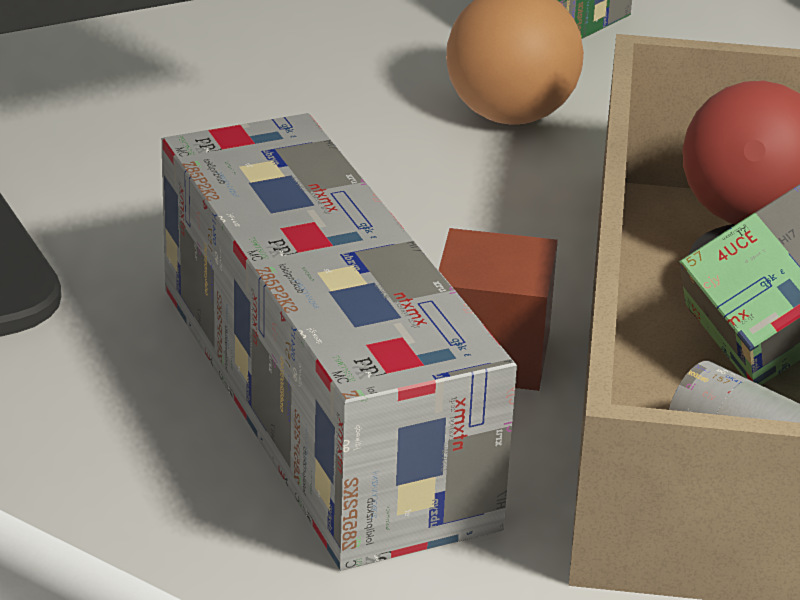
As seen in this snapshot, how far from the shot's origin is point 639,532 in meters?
0.770

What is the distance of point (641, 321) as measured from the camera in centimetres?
92.9

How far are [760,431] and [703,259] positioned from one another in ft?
0.479

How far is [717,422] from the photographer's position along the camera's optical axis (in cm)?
74.6

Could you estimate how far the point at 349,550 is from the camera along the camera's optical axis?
30.88 inches

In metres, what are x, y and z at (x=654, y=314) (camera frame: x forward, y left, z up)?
(0.934, -0.108, -0.006)

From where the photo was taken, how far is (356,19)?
3.848ft

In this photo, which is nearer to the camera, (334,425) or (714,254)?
(334,425)

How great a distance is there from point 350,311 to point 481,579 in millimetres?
107

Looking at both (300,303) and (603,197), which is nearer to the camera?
(300,303)

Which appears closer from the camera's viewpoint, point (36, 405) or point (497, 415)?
point (497, 415)

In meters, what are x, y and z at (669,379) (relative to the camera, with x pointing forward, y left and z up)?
(0.893, -0.110, -0.032)

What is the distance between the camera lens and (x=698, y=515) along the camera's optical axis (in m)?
0.763

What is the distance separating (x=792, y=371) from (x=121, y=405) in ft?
0.897

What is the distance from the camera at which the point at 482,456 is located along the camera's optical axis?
787 mm

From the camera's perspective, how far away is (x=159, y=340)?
90.9 centimetres

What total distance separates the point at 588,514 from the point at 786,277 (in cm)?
15.4

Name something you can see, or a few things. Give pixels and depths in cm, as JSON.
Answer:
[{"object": "ball", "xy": [514, 58], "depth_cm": 103.5}]
